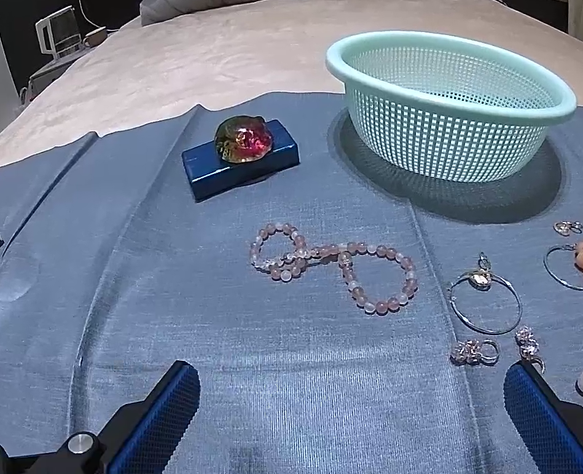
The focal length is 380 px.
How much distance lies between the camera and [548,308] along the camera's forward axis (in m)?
0.18

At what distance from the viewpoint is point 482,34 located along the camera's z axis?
616 mm

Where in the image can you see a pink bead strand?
(350,278)

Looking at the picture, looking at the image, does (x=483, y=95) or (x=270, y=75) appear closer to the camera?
(x=483, y=95)

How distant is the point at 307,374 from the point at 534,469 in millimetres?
120

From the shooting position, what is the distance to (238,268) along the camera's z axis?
23.2 cm

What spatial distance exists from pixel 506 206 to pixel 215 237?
211mm

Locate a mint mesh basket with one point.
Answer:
(449, 70)

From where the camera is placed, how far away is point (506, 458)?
0.13 m

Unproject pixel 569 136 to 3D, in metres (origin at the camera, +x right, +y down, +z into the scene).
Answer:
(0.286, -0.113, 0.309)

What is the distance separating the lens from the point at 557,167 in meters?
0.28

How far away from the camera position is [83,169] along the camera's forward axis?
364mm

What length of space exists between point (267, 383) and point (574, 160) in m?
0.33

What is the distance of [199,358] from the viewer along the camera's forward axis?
0.19 meters

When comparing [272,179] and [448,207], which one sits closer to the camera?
[448,207]

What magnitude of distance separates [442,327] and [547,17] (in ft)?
6.03

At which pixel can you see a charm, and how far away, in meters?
(480,278), 0.202 meters

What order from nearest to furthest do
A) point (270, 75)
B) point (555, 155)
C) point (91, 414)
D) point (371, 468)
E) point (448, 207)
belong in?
point (371, 468) < point (91, 414) < point (448, 207) < point (555, 155) < point (270, 75)

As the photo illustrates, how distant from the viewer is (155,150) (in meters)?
0.36

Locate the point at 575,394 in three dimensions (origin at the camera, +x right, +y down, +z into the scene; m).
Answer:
(0.141, 0.079, 0.139)

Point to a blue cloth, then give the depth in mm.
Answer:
(320, 411), 161 mm
